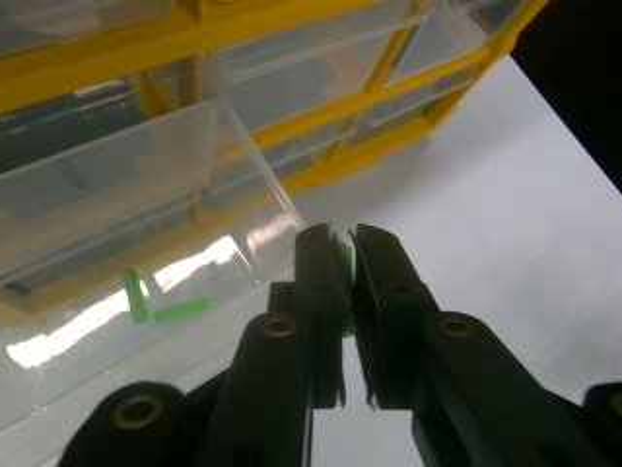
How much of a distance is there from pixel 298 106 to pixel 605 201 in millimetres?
398

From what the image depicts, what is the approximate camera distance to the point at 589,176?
469 millimetres

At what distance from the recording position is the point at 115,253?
289 millimetres

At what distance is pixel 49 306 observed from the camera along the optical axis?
0.272 m

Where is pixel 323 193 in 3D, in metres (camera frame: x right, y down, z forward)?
(0.011, -0.036, 0.377)

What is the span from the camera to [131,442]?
0.173 feet

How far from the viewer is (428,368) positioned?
0.229 ft

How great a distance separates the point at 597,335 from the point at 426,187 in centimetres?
21.6

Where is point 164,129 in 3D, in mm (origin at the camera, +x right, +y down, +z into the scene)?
(-54, -38, 153)

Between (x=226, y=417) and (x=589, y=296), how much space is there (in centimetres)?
46.2

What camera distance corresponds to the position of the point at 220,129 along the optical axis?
0.167m

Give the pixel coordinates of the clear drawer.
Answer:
(88, 255)

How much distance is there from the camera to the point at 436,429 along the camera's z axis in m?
0.070

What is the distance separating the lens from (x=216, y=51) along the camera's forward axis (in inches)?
5.95

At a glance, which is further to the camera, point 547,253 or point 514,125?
point 514,125

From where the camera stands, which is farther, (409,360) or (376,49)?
(376,49)

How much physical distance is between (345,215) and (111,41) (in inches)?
10.54

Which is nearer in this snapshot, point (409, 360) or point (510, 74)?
point (409, 360)
